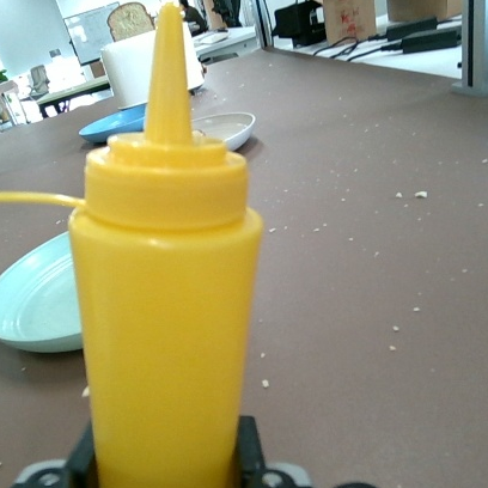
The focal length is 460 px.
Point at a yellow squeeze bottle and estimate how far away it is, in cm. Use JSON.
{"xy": [168, 233], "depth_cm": 8.9}
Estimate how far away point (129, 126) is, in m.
0.93
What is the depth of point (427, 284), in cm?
27.6
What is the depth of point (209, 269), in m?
0.09
